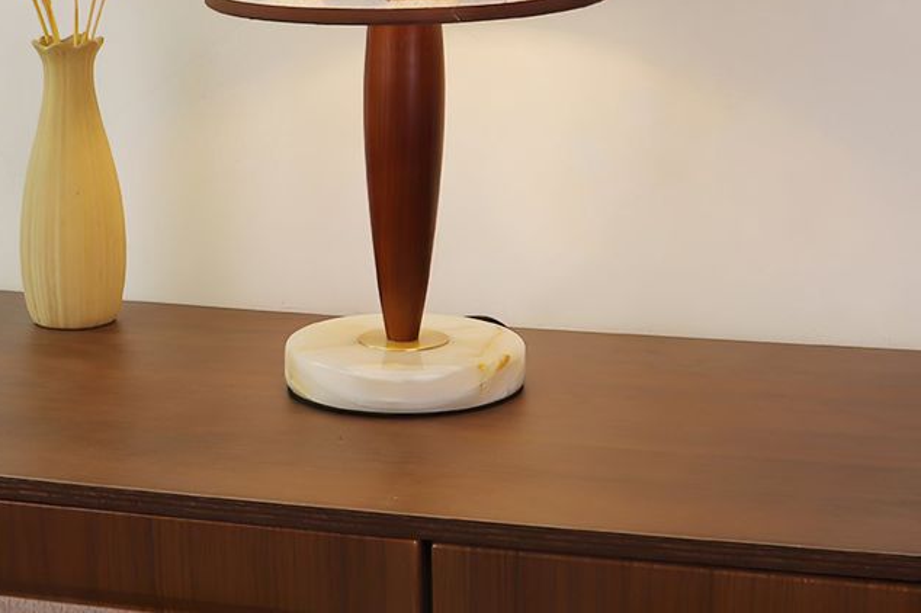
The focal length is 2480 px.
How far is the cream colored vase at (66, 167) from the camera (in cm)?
167.8
